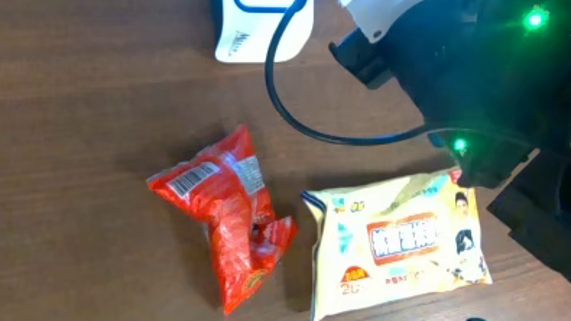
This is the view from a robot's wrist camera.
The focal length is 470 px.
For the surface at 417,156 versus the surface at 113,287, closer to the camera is the surface at 113,287.
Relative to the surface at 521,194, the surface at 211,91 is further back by two hundred eighteen millimetres.
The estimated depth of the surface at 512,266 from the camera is five hundred seventy-four millimetres.
